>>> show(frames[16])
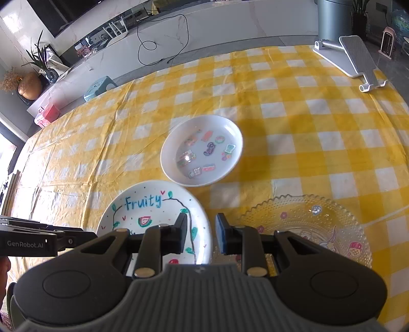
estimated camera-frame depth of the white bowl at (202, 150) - 22.6 cm
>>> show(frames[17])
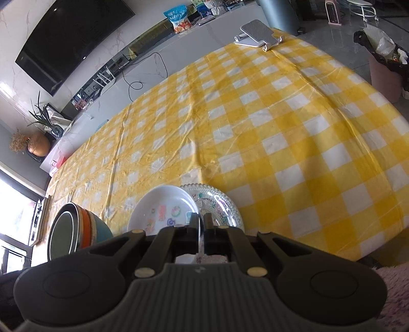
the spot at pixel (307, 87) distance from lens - 24.8 cm
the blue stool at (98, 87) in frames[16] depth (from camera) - 109.1 cm
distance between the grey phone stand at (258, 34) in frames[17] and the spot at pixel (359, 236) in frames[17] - 45.2 cm
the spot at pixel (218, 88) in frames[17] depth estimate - 36.6 cm
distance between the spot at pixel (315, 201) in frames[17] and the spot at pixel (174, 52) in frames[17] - 153.4 cm
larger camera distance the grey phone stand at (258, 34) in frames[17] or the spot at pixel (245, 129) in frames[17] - the grey phone stand at (258, 34) in frames[17]
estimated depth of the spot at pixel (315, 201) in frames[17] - 17.4 cm
